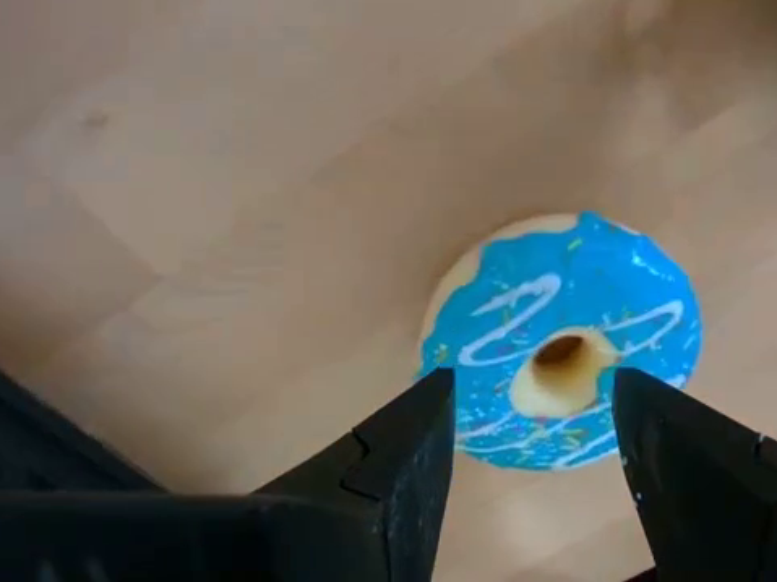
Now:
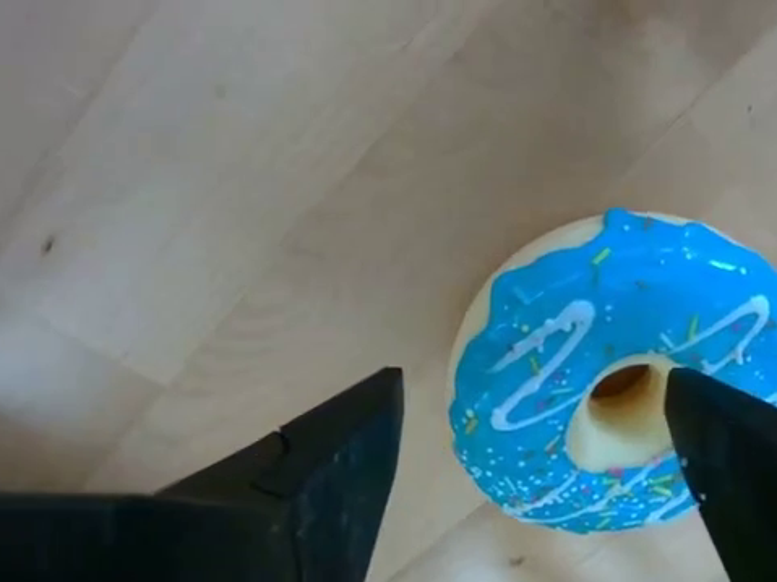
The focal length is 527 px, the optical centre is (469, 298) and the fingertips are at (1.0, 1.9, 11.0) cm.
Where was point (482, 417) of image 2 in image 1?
[452, 351]
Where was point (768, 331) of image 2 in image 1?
[677, 329]
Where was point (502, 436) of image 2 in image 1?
[463, 370]
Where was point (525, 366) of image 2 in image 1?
[497, 317]
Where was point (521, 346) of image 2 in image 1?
[498, 299]
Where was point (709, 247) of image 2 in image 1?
[652, 256]
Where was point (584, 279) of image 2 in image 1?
[559, 259]
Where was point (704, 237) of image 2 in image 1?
[650, 248]
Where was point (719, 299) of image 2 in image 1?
[649, 296]
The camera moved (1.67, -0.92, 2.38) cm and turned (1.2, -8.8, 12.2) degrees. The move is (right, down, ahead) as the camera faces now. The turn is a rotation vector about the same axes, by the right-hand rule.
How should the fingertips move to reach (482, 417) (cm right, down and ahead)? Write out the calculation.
In image 1: (452, 351)
Lens distortion: small
Corrected for the turn = (452, 351) rotated by (-1.2, 8.8, -12.2) degrees = (546, 356)
Shift in x = 546 - 482 = 64 px
Pixels from centre = 546 - 469 = 77 px
Depth = (focal length * move right - pixels from centre * move ahead) / shift = (527 * 1.67 - 77 * 2.38) / 64 = (880.09 - 183.26) / 64 = 696.83 / 64 = 10.9 cm
Right of the camera = (x - centre x) * depth / focal length = (482 - 469) * 10.9 / 527 = 0.3 cm
Down from the camera = (y - centre y) * depth / focal length = (417 - 298) * 10.9 / 527 = 2.5 cm
Offset = (right, down, depth) - fingertips = (0.3, 2.5, 10.9) - (1.0, 1.9, 11.0) = (-0.7, 0.6, -0.1) cm
Between the fingers? yes
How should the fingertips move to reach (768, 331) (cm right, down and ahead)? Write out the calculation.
In image 1: (677, 329)
Lens distortion: small
Corrected for the turn = (677, 329) rotated by (-1.2, 8.8, -12.2) degrees = (780, 286)
Shift in y = 286 - 331 = -45 px
Pixels from centre = 286 - 298 = -12 px
Depth = (focal length * move down - pixels from centre * move ahead) / shift = (527 * (-0.92) - (-12) * 2.38) / (-45) = (-484.84 - (-28.56)) / (-45) = -456.28 / (-45) = 10.1 cm
Right of the camera = (x - centre x) * depth / focal length = (768 - 469) * 10.1 / 527 = 5.7 cm
Down from the camera = (y - centre y) * depth / focal length = (331 - 298) * 10.1 / 527 = 0.6 cm
Offset = (right, down, depth) - fingertips = (5.7, 0.6, 10.1) - (1.0, 1.9, 11.0) = (4.7, -1.3, -0.9) cm
Between the fingers? maybe
